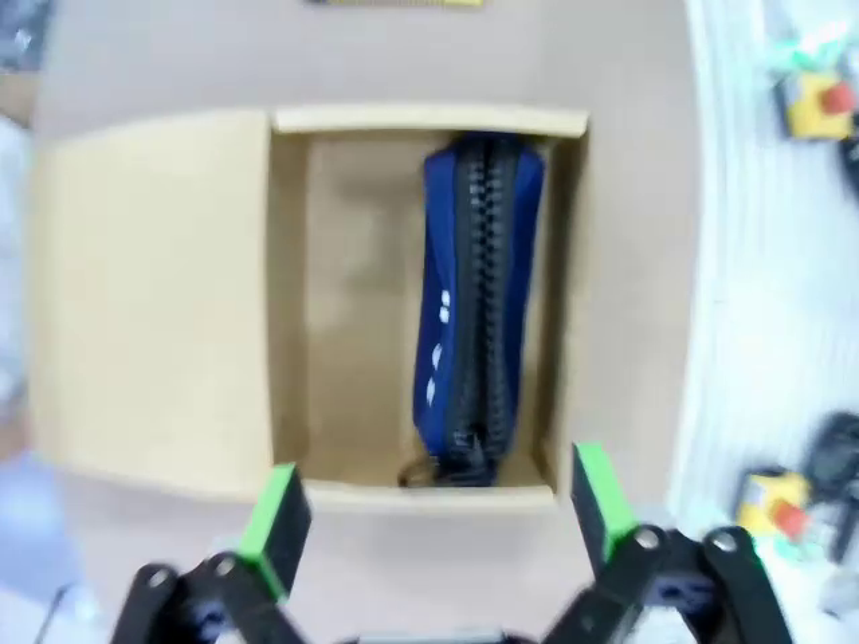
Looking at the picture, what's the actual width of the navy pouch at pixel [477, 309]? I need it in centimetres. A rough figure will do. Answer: Just about 6cm.
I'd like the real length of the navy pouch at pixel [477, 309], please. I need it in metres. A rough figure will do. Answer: 0.21m, roughly.
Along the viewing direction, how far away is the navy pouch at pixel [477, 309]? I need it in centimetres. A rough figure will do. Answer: Approximately 26cm.
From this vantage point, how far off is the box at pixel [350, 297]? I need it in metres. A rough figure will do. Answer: I'd say 0.35m.
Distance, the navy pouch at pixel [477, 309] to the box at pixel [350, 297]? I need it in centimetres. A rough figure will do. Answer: Around 12cm.
